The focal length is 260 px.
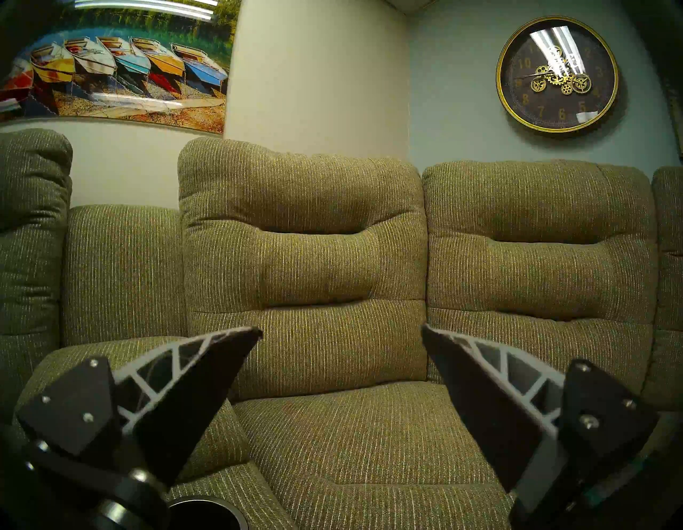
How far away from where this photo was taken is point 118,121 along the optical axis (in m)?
0.750

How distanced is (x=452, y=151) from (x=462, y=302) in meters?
1.053

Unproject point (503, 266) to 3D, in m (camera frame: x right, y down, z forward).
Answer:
(0.438, 0.016, 0.651)

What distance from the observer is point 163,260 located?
62.6cm

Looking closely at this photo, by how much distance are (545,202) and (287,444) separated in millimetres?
827

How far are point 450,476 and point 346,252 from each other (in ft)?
1.680

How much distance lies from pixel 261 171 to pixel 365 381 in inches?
23.24

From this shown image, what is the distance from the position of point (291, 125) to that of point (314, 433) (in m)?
1.197

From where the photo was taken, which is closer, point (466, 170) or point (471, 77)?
point (466, 170)

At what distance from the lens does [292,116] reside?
3.821 ft

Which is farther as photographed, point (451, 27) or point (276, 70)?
point (451, 27)

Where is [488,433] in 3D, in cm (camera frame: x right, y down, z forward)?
(4.4, 5.1, 6.7)

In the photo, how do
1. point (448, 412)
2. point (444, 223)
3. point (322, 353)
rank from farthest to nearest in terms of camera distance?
point (444, 223), point (322, 353), point (448, 412)

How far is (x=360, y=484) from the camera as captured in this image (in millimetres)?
327

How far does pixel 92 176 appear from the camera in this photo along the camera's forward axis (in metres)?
0.725

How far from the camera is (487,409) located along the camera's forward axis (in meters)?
0.068

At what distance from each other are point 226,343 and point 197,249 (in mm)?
604

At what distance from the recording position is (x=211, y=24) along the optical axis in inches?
34.56

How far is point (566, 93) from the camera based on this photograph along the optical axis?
0.860 m

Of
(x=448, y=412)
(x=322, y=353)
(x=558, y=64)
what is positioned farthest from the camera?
(x=558, y=64)

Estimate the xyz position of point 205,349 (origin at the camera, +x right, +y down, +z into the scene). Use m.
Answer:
(-0.041, 0.028, 0.077)

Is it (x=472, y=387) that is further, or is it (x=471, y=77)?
(x=471, y=77)

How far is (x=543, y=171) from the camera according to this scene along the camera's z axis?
0.653 meters
